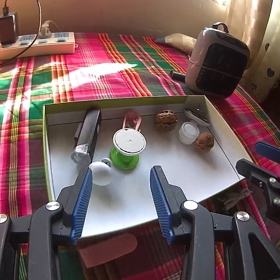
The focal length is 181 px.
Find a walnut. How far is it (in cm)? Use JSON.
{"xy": [166, 121], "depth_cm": 22.7}
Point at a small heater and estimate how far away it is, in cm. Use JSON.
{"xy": [220, 67], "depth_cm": 28.2}
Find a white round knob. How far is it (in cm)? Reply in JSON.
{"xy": [100, 173], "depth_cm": 16.4}
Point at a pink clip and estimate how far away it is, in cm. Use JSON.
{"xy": [132, 120], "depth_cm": 22.5}
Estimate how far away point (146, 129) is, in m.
0.241
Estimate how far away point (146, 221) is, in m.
0.130
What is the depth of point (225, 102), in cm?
34.1
